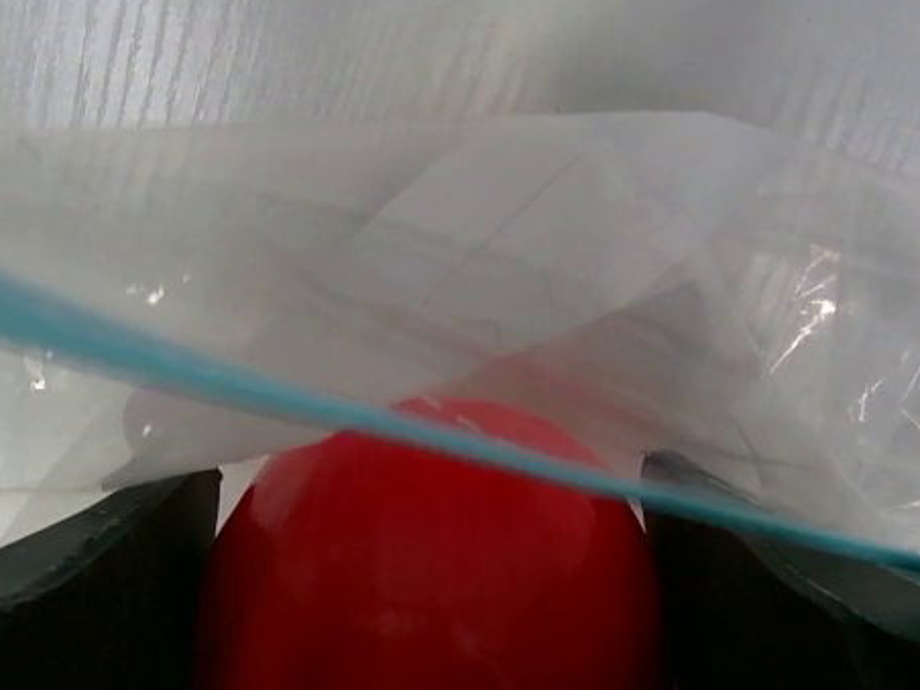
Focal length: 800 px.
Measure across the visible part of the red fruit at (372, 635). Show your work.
Real size ≈ 6.6 cm
Edges: (200, 635), (658, 635)
Size in pixels = 658 - 200 = 458 px
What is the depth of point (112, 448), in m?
0.185
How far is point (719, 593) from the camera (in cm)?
10.8
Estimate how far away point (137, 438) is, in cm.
18.3
